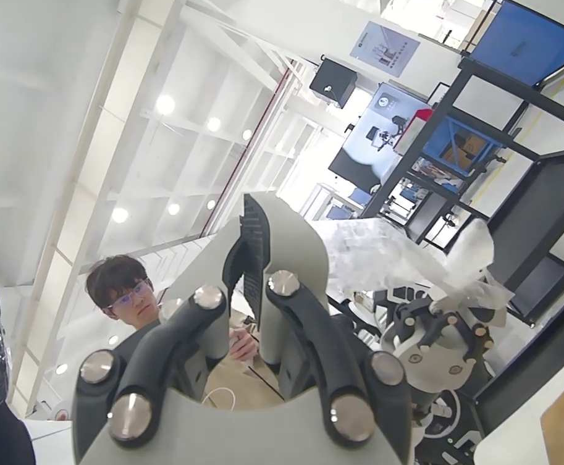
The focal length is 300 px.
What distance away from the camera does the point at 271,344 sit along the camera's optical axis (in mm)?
100

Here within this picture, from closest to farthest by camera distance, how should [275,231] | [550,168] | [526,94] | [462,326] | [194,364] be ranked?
[194,364], [275,231], [462,326], [526,94], [550,168]

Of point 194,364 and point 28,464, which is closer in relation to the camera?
point 194,364

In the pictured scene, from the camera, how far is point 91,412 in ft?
0.21

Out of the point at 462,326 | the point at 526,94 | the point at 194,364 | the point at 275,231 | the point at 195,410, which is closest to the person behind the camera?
the point at 195,410

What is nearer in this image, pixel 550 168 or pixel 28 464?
pixel 28 464

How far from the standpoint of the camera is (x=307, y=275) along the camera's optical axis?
109 millimetres

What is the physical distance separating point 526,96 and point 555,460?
0.66m

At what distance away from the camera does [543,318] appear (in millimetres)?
1609

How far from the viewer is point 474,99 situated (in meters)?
3.69

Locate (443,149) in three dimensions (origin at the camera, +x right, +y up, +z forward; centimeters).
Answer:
(193.2, 95.0, 372.2)

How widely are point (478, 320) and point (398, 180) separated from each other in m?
0.52

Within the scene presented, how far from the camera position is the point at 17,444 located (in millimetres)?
320

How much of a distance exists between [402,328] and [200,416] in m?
0.27

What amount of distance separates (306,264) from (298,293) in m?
0.02

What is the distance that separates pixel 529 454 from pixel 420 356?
0.47 metres

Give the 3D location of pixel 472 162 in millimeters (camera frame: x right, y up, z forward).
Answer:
(2213, 780, 3627)

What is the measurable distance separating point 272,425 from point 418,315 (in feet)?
0.86

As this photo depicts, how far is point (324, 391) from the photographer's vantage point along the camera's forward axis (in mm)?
70

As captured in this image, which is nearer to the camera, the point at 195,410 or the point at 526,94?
the point at 195,410

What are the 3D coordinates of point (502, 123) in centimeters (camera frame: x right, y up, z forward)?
(261.7, 125.3, 362.5)

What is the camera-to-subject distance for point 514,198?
95.5 cm

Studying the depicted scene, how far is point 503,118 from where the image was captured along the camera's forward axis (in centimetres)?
362.2
